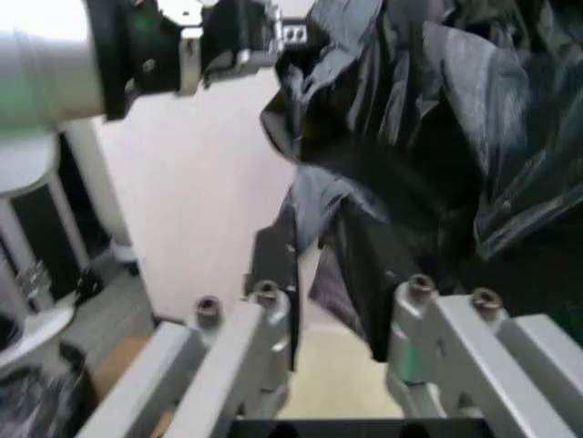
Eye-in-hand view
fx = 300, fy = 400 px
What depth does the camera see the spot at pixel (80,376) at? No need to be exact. 61 centimetres.
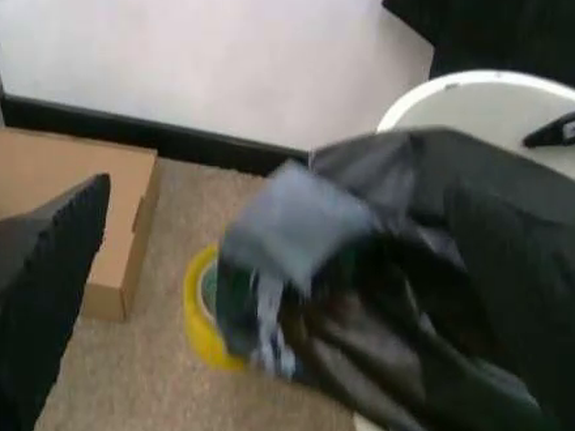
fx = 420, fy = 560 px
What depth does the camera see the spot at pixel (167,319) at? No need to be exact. 55 centimetres.
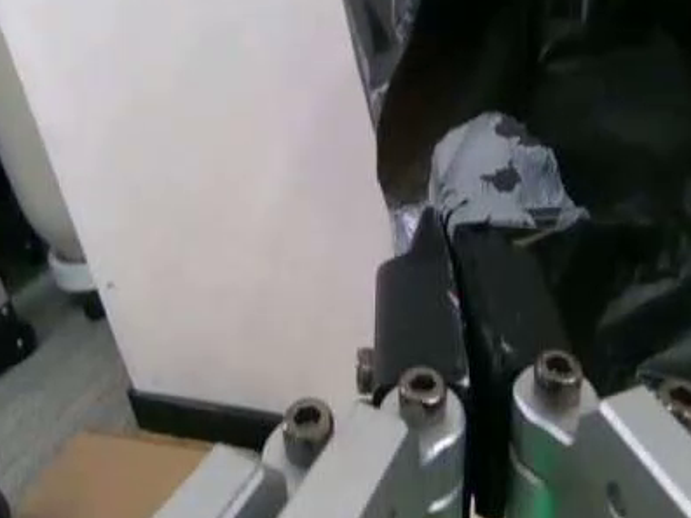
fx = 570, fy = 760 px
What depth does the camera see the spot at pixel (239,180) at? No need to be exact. 63 centimetres.
